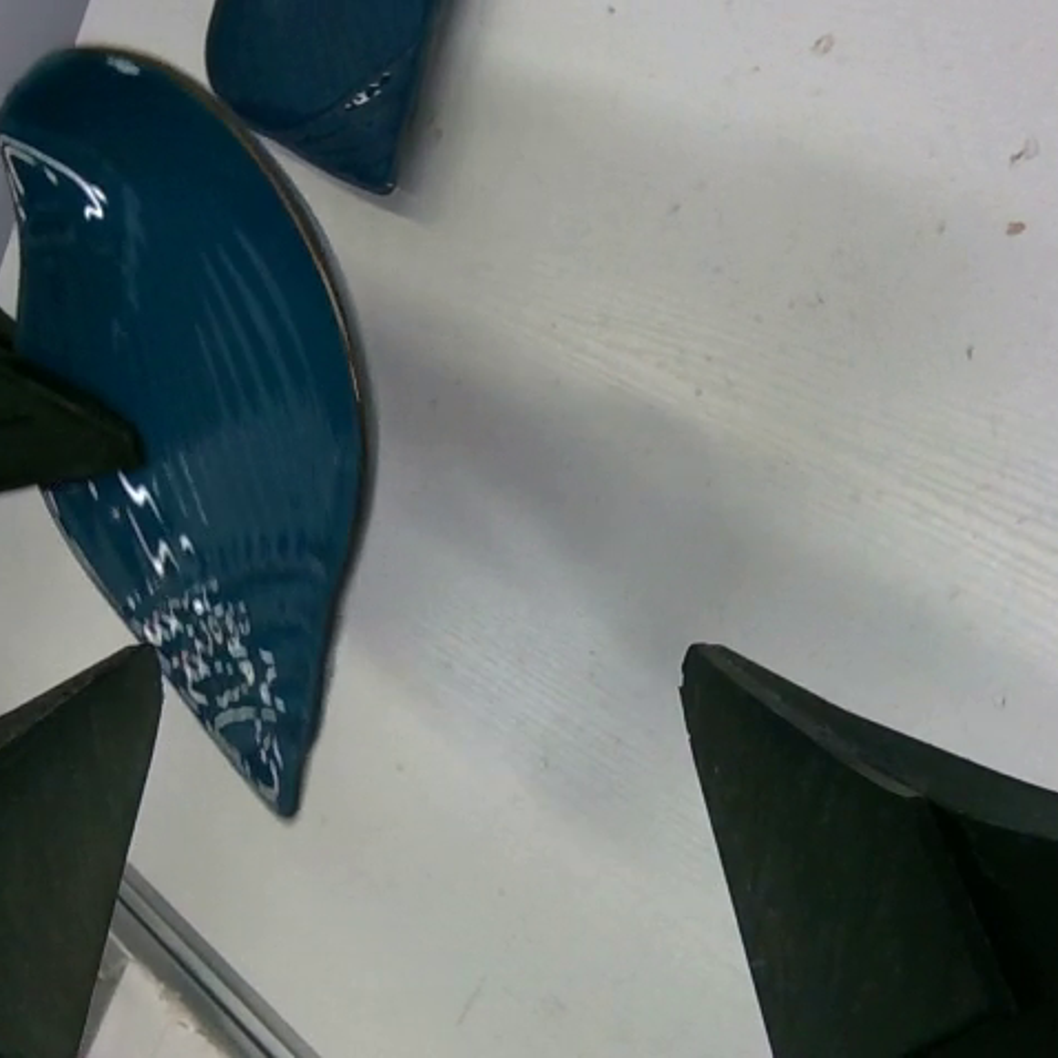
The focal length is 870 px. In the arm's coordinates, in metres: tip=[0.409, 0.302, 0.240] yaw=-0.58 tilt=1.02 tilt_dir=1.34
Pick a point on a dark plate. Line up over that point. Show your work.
Dark plate: at (330, 71)
Where the gripper would land: (712, 631)
Offset right in the image ≈ -0.163 m
Offset up in the image ≈ 0.278 m
Image right, in the arm's axes = (cos(yaw), sin(yaw)) = (cos(-0.58), sin(-0.58)) = (0.836, -0.548)
Image up, in the arm's axes = (-sin(yaw), cos(yaw)) = (0.548, 0.836)
Move = offset right * image right + offset up * image up = -0.163 * (0.836, -0.548) + 0.278 * (0.548, 0.836) = (0.016, 0.322) m
Target = tip + move = (0.409, 0.302) + (0.016, 0.322) = (0.425, 0.624) m
Length of the move = sqrt(0.016^2 + 0.322^2) = 0.322 m
Lined up before the move (within 0.02 m)? 0.322 >= 0.02, so no
